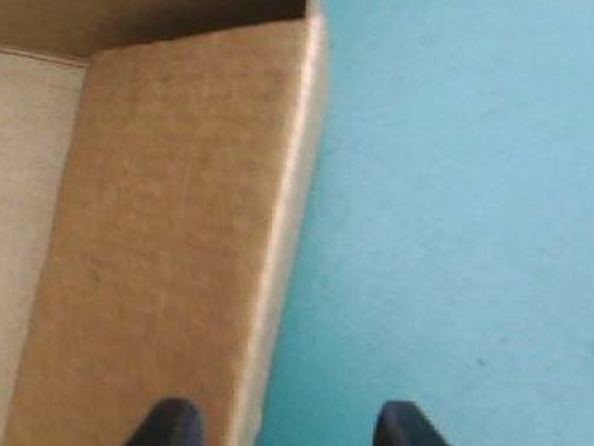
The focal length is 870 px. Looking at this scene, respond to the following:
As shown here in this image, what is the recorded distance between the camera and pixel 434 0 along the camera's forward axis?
279mm

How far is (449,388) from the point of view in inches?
10.41

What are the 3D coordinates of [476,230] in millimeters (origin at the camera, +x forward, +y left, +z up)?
(270, -55, -2)

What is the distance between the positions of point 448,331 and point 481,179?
0.158 feet

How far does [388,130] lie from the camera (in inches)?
10.77

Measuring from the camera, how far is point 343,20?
278mm

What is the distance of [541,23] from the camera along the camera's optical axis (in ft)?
0.91

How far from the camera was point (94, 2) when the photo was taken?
212 mm

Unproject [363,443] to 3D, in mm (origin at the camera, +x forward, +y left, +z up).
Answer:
(262, -20, -66)

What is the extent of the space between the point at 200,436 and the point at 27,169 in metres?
0.17

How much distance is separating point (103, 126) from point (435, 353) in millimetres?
119

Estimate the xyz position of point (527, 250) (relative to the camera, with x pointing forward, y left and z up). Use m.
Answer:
(0.270, -0.071, -0.008)

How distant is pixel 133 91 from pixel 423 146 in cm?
9.5

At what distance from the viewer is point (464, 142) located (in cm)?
27.3

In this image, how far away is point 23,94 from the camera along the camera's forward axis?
0.863ft

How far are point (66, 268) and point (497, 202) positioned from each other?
0.13 meters

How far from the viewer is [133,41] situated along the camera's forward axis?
0.775 ft

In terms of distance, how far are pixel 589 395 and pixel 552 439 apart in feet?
0.06
